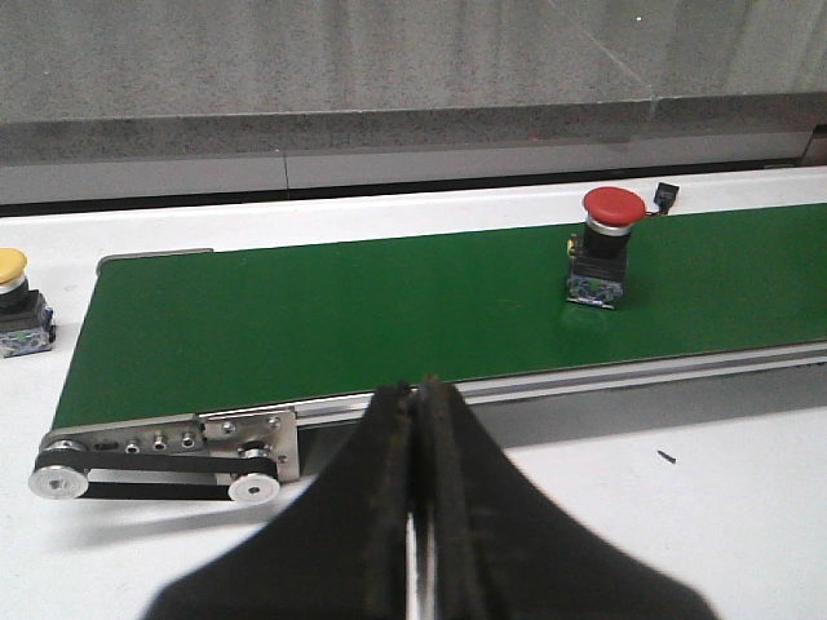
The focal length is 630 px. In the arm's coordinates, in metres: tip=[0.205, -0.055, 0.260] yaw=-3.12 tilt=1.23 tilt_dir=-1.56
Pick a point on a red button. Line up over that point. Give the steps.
Red button: pixel (607, 246)
Spot straight below the gripper: below the image
Offset right in the image ≈ 0.137 m
Offset up in the image ≈ 0.270 m
Image right, in the arm's axes = (cos(yaw), sin(yaw)) = (cos(-3.12), sin(-3.12)) = (-1.000, -0.022)
Image up, in the arm's axes = (-sin(yaw), cos(yaw)) = (0.022, -1.000)
Move = offset right × image right + offset up × image up = 0.137 × (-1.000, -0.022) + 0.270 × (0.022, -1.000) = (-0.131, -0.273) m
Target = tip + move = (0.205, -0.055) + (-0.131, -0.273) = (0.074, -0.328) m
Distance to move = √((-0.131)² + (-0.273)²) = 0.303 m
Lined up before the move (within 0.02 m)? 0.303 ≥ 0.02, so no
